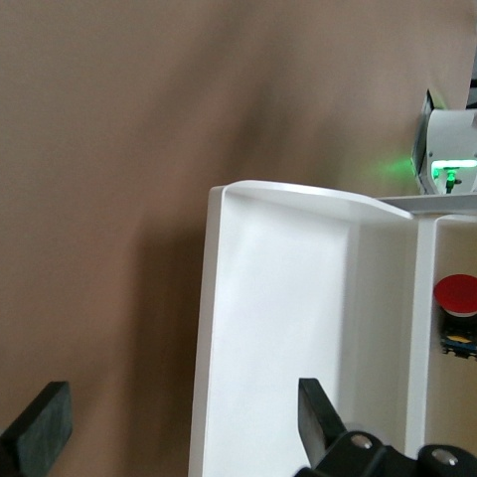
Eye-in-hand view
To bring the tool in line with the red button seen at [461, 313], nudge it right.
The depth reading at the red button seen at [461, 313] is 29.5 centimeters.
